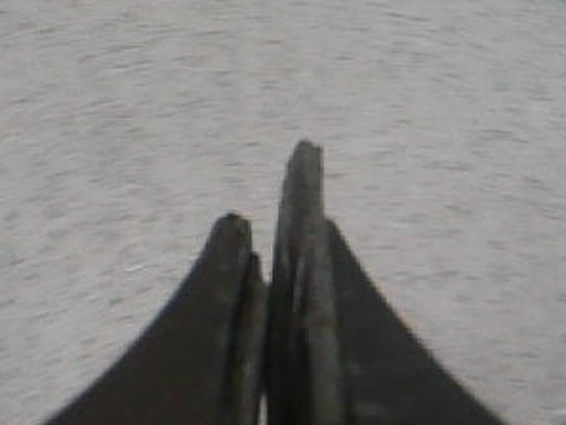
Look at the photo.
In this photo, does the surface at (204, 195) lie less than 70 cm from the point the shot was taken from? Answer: Yes
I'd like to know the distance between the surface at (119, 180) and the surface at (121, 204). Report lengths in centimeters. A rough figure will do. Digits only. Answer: 1
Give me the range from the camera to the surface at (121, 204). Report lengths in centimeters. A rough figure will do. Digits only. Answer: 35
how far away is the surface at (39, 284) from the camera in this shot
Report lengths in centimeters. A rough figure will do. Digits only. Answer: 34
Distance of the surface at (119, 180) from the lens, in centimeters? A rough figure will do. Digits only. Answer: 36
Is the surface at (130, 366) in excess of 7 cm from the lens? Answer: Yes
